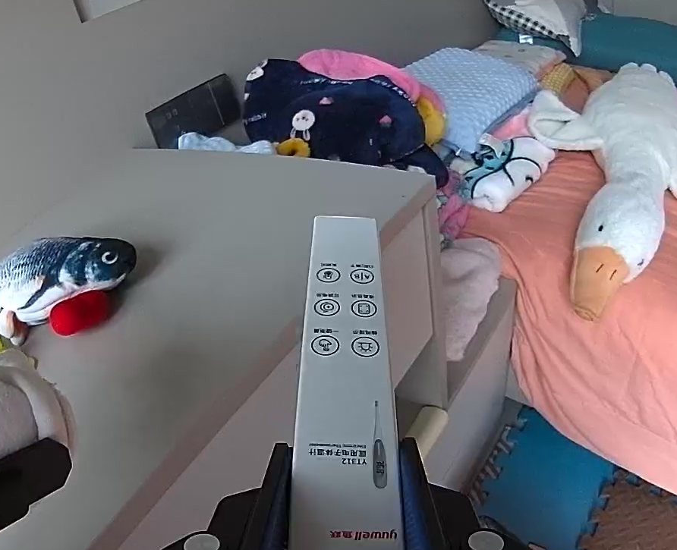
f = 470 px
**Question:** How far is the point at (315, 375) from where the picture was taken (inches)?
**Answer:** 5.0 inches

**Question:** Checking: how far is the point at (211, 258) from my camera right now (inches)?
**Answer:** 13.6 inches

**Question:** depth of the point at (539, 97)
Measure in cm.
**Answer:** 91.8 centimeters

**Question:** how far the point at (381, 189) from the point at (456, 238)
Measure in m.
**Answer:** 0.407 meters

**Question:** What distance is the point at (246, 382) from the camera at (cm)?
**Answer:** 25.0 centimeters

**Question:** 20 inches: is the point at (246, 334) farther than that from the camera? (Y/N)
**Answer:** N

